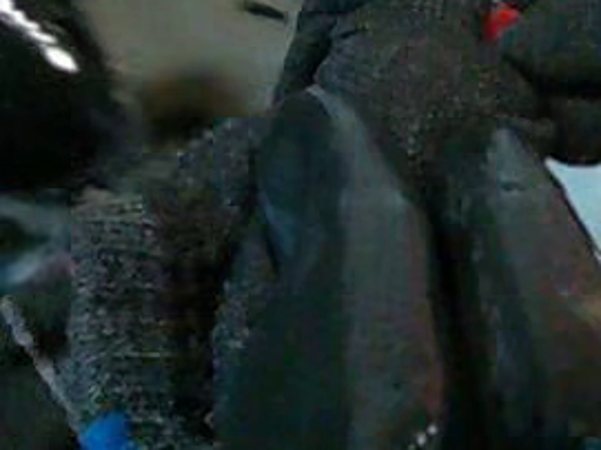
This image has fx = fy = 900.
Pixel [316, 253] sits 7.1 cm from the camera.
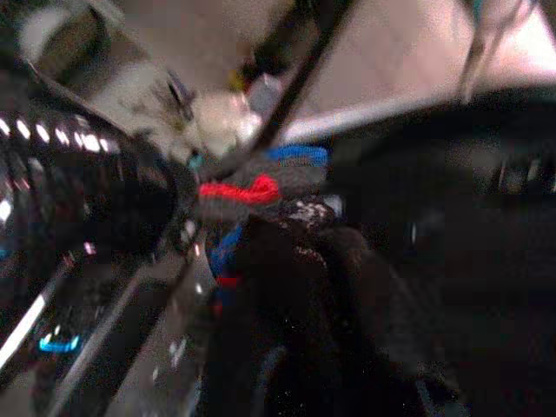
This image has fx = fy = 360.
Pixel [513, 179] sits 21.7 cm from the camera.
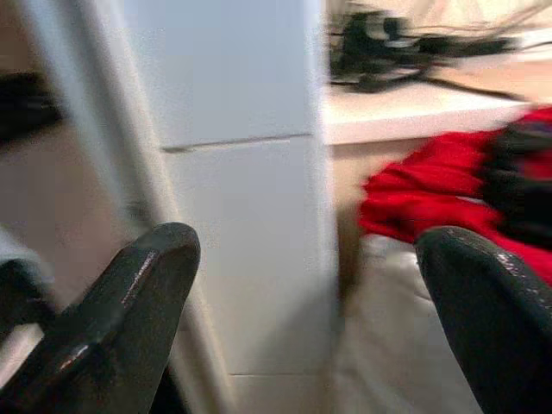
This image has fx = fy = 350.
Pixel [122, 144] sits 27.1 cm from the camera.
